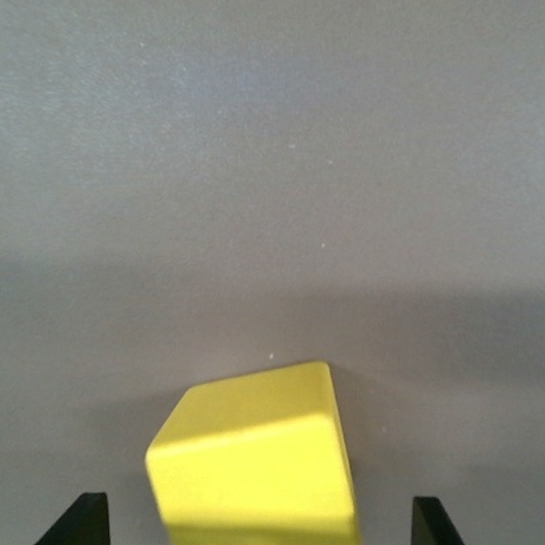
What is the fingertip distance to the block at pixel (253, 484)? About 0.038m.
